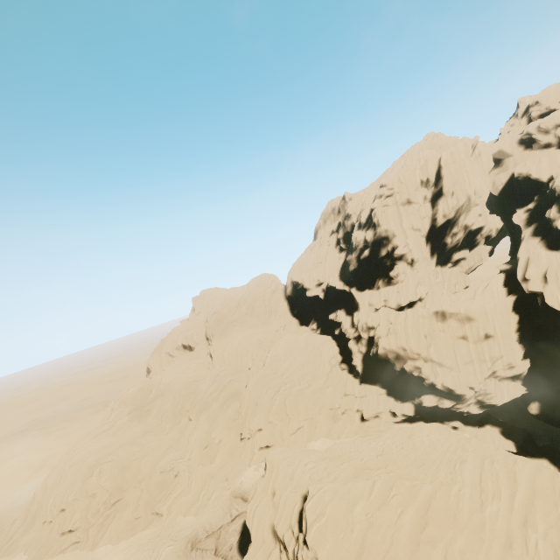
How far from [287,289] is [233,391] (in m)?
28.7

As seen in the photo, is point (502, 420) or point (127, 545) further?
point (502, 420)

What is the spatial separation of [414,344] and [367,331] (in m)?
7.56

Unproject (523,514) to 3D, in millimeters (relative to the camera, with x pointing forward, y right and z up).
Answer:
(19281, 16781, -16118)

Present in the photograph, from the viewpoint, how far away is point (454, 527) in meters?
18.7

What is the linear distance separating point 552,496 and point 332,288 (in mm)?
39044

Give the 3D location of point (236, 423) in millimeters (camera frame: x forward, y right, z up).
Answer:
(44594, -6898, -22785)

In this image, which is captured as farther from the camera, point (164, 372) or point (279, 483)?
point (164, 372)

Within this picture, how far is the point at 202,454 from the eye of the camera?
4150cm

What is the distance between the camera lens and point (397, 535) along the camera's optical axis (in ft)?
56.6

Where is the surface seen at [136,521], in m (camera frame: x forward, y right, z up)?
(37.03, -19.04, -31.88)

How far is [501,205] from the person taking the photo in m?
50.5

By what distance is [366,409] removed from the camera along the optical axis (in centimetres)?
4450

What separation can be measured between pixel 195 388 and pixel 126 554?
68.5 ft

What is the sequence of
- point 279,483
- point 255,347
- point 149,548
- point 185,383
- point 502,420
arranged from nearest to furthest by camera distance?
point 279,483
point 149,548
point 502,420
point 185,383
point 255,347

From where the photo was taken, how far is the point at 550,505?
2056 cm

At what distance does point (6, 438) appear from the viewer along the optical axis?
6850 cm

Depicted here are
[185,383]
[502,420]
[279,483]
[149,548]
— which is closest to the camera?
[279,483]

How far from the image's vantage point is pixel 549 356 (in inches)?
1353

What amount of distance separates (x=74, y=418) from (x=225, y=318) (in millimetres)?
53537

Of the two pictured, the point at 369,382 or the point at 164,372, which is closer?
the point at 369,382

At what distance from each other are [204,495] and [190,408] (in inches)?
487

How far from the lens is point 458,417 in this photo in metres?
41.3
